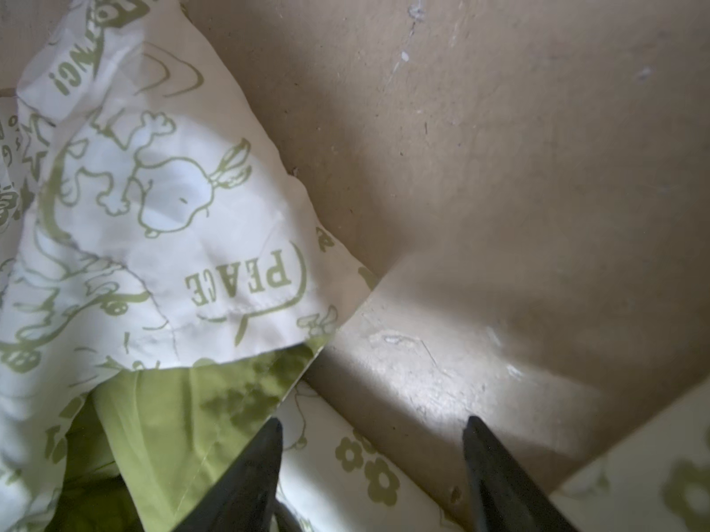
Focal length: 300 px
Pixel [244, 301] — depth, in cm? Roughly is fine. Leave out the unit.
11
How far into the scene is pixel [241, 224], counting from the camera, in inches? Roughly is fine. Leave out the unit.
4
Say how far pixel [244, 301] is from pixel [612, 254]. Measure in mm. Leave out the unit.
125
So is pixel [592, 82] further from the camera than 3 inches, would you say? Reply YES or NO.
YES
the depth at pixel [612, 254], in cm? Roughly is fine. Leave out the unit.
9
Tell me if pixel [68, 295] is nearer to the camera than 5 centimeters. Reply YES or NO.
NO
